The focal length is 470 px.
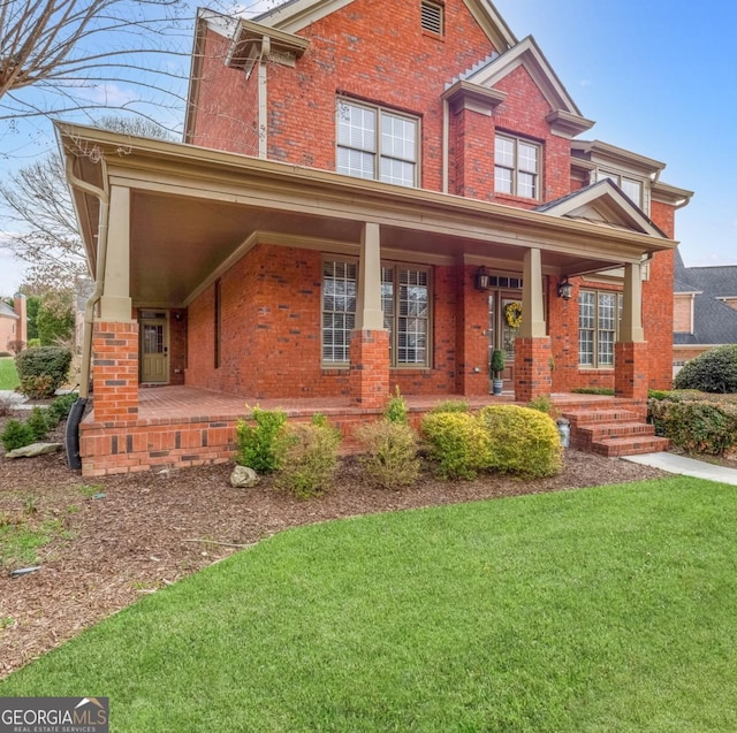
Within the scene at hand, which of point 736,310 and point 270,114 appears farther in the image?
point 736,310

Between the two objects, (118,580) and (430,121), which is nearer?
(118,580)

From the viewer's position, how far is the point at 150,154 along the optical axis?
213 inches

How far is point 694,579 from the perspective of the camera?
323cm

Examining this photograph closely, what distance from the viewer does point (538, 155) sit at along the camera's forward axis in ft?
36.9

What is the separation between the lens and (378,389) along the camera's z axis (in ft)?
22.5

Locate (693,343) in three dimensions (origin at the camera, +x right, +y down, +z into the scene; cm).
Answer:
(1570, -111, 2284)

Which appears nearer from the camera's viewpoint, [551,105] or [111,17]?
[111,17]

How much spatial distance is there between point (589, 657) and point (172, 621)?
221 centimetres

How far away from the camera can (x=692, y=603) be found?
2932 millimetres

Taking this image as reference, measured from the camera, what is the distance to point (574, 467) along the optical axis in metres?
6.36

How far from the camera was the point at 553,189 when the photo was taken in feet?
36.8

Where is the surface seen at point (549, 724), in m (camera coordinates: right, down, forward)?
(0.76, 1.50, 1.98)

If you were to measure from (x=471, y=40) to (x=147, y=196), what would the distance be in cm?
871

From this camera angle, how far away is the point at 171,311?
16.9 m

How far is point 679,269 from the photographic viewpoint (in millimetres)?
26297

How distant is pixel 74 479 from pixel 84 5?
4.55 meters

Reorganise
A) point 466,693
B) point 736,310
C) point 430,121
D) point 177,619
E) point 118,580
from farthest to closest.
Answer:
point 736,310 > point 430,121 > point 118,580 > point 177,619 > point 466,693

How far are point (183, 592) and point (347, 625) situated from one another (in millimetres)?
1086

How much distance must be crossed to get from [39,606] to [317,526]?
2.00 meters

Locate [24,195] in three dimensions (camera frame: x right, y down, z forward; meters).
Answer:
(-12.53, -6.25, 17.25)

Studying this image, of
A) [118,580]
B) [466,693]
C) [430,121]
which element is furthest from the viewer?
[430,121]

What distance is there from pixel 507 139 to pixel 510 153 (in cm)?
32
